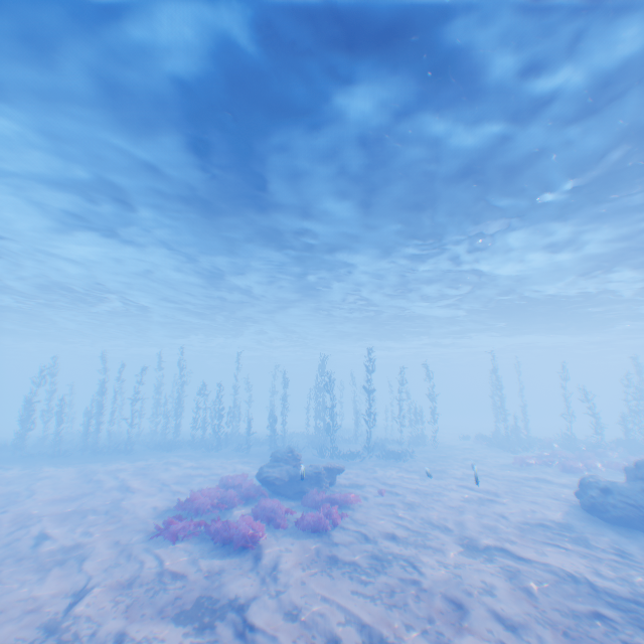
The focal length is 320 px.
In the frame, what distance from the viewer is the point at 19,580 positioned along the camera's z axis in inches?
308

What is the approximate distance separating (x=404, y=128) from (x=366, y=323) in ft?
94.0

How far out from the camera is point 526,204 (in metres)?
14.3

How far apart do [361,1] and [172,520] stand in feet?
49.7

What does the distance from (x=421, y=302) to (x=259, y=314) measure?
16410 mm

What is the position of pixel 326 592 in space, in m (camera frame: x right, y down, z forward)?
(0.10, 6.22, 7.41)

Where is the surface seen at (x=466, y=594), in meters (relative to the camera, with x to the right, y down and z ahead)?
(3.30, 6.23, 7.37)

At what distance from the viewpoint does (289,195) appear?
13734 mm

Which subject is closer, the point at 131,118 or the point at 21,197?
the point at 131,118

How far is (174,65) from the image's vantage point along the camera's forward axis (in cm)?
834

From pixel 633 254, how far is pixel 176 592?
2688 centimetres

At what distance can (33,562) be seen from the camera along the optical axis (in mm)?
8625

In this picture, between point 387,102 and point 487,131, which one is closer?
point 387,102

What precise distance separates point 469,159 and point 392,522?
13295 mm

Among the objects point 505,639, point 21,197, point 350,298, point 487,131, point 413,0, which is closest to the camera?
point 505,639

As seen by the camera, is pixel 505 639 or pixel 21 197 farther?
pixel 21 197

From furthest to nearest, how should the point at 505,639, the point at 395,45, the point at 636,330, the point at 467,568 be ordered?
the point at 636,330
the point at 467,568
the point at 395,45
the point at 505,639

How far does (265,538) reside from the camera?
10.1 m

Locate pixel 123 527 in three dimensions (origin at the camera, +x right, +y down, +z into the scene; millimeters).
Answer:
(-6746, 6985, 10930)

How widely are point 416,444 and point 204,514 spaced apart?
72.5 ft

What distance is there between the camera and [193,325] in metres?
39.7

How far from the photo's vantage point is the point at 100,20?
289 inches

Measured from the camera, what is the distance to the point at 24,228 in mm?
16625
